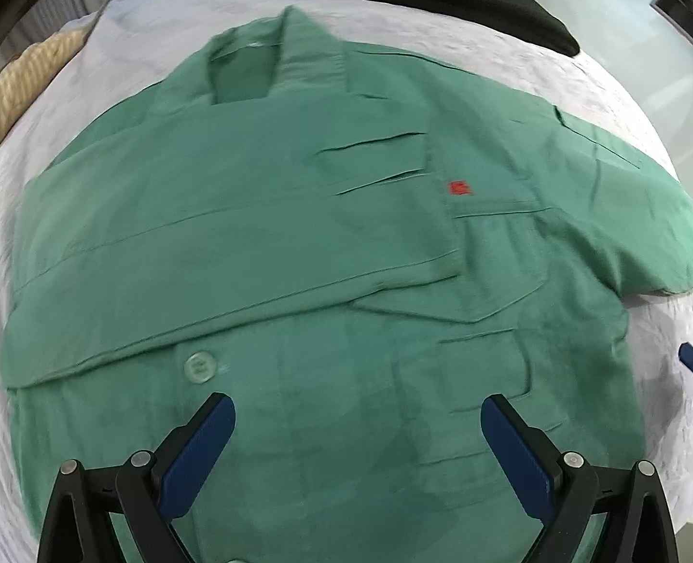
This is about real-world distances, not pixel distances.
The estimated distance from the spot at <150, 409> to the spot at <229, 345> is 7.0cm.
Ranking the spot at <229, 345> and the spot at <542, 178> by depth, the farther comes out as the spot at <542, 178>.
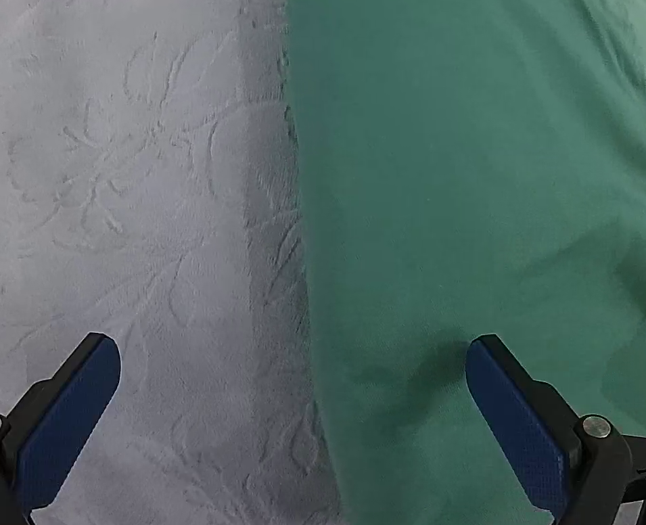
The estimated distance from the spot at <597, 97> to the spot at <626, 152> is 2.6cm.
Ranking the spot at <626, 152> and the spot at <12, 507> by depth, the farther comes out as the spot at <626, 152>.
